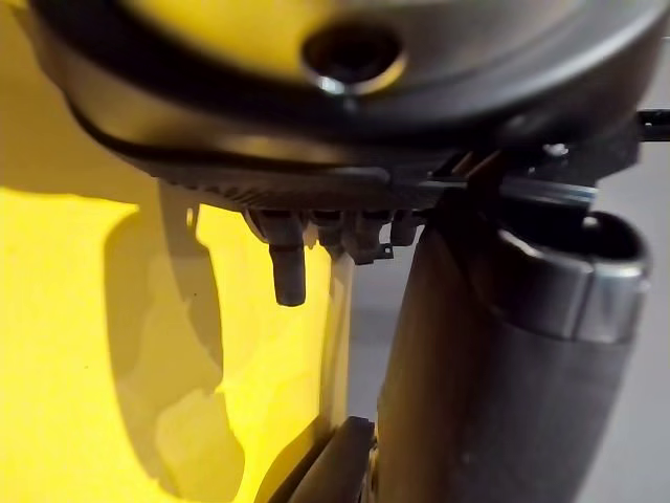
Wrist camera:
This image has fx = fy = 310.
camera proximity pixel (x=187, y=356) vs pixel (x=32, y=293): Pixel (x=32, y=293)
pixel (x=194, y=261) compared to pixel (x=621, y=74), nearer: Pixel (x=621, y=74)
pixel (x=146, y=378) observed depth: 0.099 m
